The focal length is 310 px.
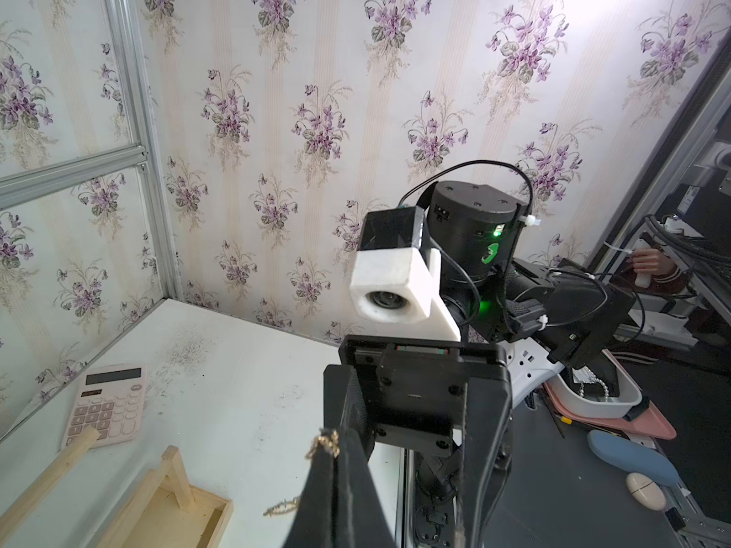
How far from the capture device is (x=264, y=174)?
0.701 meters

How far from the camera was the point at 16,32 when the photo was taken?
16.89 inches

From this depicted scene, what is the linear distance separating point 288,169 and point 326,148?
0.102 meters

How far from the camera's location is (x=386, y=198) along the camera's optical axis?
69.1cm

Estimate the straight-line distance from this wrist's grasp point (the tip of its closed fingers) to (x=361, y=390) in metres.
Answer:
0.098

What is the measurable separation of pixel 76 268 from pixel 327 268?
54.7 cm

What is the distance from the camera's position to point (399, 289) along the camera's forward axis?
133 mm

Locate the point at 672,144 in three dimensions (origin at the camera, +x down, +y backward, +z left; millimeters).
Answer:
(-201, -551, -503)

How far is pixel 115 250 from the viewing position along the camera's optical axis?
26.99 inches

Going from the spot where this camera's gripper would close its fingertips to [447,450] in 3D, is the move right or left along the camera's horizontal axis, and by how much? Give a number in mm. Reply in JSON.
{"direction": "right", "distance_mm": 57}

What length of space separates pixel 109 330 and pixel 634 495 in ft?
3.925

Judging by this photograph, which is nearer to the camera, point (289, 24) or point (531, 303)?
point (531, 303)

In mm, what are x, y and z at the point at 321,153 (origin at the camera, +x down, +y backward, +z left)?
(-247, -663, 99)

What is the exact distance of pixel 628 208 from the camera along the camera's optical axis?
61.4 cm

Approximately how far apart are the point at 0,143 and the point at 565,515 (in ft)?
3.737

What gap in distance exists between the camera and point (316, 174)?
686 mm

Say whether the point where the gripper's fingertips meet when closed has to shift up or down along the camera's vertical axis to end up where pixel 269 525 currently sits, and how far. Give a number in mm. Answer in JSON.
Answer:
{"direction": "down", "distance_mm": 332}

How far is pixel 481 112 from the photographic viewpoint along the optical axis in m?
0.589

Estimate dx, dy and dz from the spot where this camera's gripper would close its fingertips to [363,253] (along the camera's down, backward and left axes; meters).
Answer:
(-0.059, -0.052, -0.006)

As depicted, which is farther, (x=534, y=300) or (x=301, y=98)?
(x=301, y=98)

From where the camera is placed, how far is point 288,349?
0.789 metres

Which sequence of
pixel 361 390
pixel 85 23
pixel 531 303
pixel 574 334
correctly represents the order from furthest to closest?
pixel 85 23 → pixel 574 334 → pixel 531 303 → pixel 361 390

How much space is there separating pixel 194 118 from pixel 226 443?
0.652 meters

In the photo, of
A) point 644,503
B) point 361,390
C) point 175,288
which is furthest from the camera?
point 175,288

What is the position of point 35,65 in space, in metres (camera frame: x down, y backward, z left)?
(-0.324, -0.460, 0.548)

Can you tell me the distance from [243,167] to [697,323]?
149.1cm

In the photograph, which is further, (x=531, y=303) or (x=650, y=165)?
(x=650, y=165)
